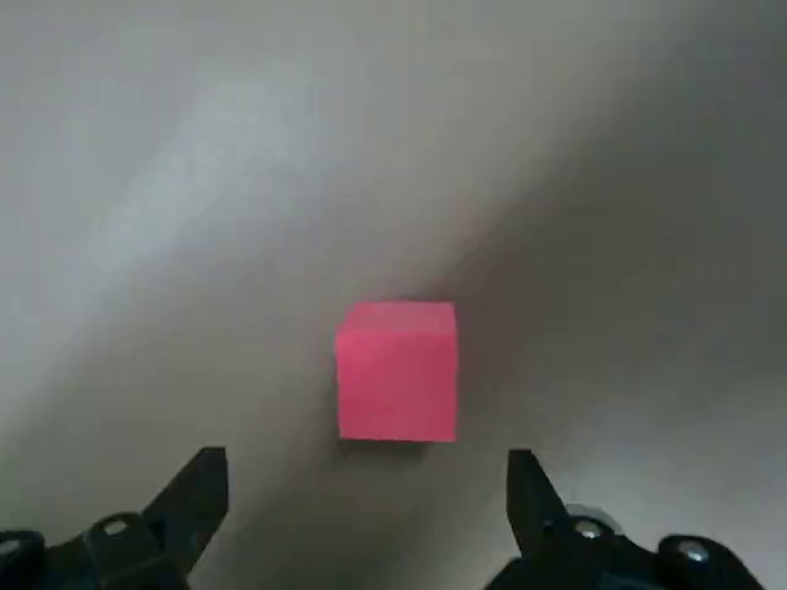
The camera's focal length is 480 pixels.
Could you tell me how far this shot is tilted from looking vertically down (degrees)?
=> 15
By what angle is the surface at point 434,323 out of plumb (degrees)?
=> 0
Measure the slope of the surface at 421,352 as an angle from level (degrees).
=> 4
